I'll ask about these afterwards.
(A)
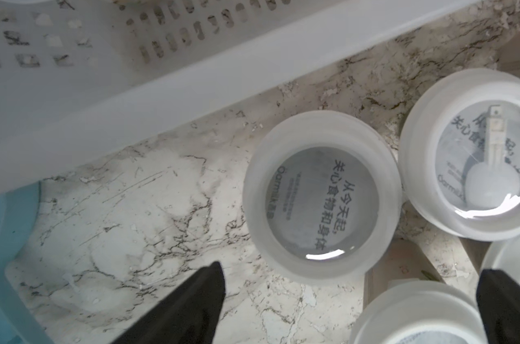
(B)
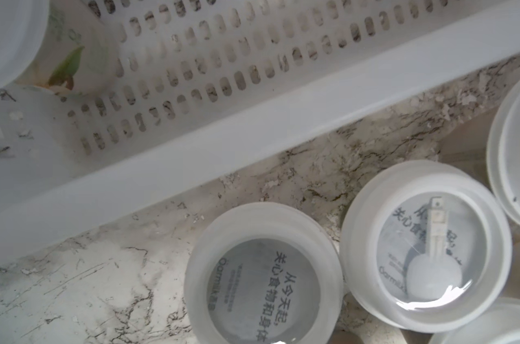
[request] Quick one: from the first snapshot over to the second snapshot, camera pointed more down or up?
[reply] Up
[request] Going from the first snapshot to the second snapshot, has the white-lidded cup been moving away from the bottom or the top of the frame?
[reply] The top
